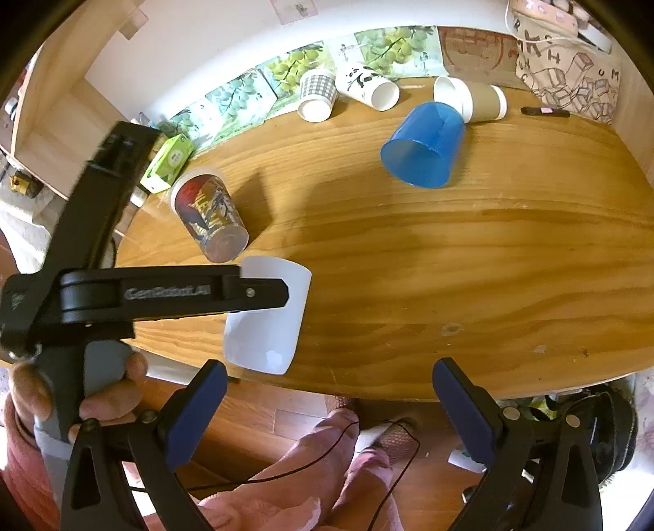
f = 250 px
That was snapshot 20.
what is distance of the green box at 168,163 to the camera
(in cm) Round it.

42 cm

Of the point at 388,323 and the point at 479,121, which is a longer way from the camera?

the point at 479,121

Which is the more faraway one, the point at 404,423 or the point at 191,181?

the point at 404,423

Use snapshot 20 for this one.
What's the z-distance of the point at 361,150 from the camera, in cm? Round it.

28 cm

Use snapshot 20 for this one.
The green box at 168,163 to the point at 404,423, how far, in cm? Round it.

103 cm

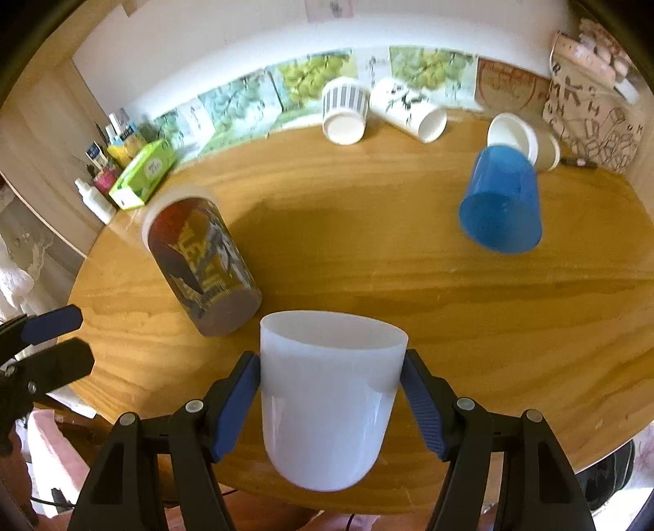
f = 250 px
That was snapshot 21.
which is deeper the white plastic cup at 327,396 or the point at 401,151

the point at 401,151

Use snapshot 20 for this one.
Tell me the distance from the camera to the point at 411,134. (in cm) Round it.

18 cm

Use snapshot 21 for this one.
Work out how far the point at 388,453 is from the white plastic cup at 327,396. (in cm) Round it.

10 cm

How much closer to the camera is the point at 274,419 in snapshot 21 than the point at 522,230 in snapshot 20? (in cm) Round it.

9 cm

